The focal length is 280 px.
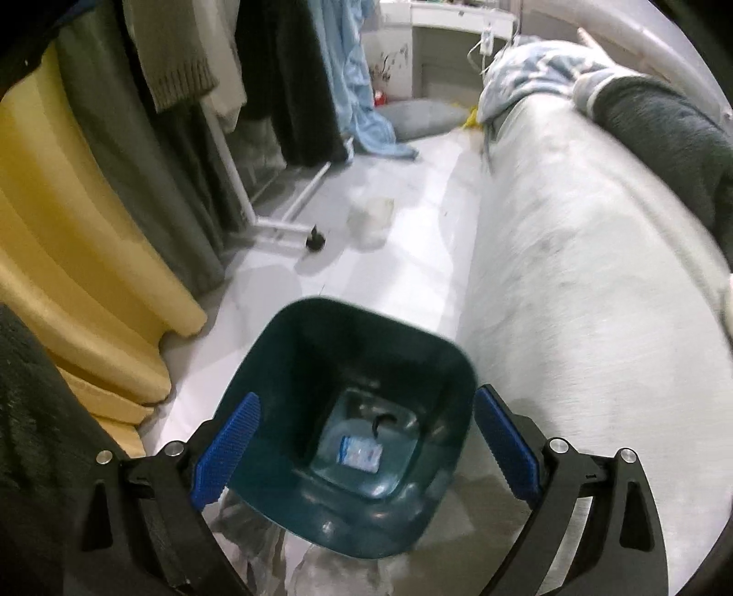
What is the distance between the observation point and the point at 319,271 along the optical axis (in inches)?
27.32

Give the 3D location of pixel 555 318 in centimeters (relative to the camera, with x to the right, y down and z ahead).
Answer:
(11.8, 0.6, 14.6)

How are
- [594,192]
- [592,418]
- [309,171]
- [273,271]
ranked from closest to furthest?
[592,418]
[594,192]
[273,271]
[309,171]

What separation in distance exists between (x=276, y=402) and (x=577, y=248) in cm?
36.9

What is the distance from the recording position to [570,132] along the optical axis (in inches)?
9.37

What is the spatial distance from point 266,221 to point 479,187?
2.297ft

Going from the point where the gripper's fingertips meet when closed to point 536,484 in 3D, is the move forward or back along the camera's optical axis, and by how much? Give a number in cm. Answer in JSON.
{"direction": "back", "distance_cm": 7.4}

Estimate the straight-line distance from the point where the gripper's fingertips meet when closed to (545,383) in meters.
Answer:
0.100

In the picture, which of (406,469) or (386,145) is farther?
(386,145)

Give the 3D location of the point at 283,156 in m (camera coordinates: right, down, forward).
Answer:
(-0.154, -0.285, 0.453)

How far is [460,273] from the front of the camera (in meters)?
0.667

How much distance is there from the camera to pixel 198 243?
55.9 cm

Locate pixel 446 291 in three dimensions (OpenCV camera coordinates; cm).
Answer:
(18.8, -4.1, 64.0)

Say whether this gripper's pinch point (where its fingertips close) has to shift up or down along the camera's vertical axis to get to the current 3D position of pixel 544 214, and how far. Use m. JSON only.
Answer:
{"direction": "up", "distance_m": 0.121}

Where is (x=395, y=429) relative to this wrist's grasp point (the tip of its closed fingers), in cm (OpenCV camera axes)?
(5.3, 18.4, 35.2)

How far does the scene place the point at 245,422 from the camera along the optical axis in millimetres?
95

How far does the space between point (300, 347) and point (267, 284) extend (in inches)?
15.46

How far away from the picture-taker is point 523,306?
0.617 ft

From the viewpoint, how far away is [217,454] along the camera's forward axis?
7.0cm

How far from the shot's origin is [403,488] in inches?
16.48

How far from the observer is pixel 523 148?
0.322 m

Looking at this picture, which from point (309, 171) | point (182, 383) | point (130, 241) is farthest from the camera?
point (309, 171)

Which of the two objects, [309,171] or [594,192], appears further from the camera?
[309,171]

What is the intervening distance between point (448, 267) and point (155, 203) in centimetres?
68.3

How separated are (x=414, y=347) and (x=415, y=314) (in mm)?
324

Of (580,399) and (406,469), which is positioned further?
(406,469)

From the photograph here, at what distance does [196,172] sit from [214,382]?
523 millimetres
